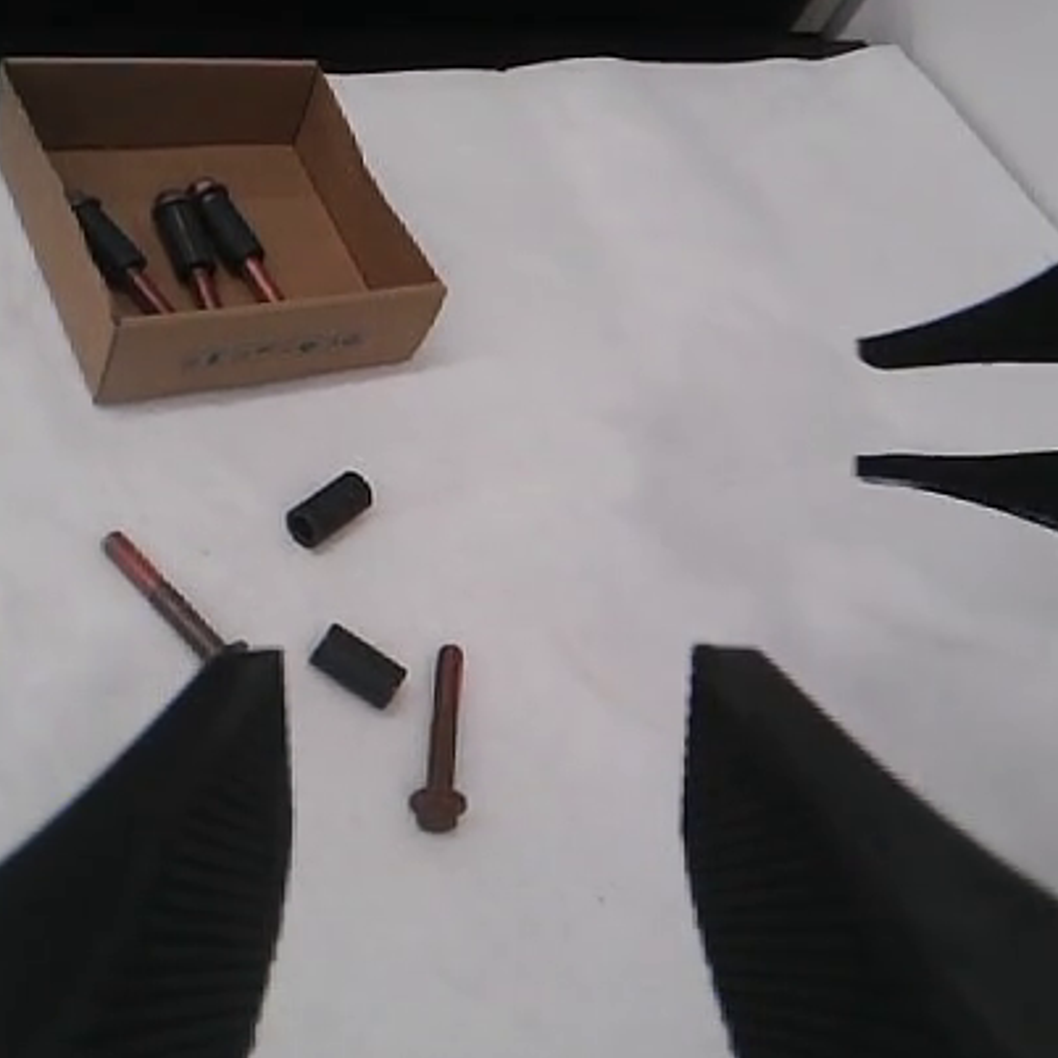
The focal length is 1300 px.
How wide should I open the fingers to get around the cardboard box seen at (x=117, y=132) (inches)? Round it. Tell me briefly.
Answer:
The cardboard box seen at (x=117, y=132) has a width of 6 inches.
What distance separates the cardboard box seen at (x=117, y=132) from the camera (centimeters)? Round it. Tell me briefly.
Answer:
Along the camera's viewing axis, the cardboard box seen at (x=117, y=132) is 61 centimeters out.
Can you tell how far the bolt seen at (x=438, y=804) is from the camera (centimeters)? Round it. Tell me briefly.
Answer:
The range from the camera to the bolt seen at (x=438, y=804) is 47 centimeters.
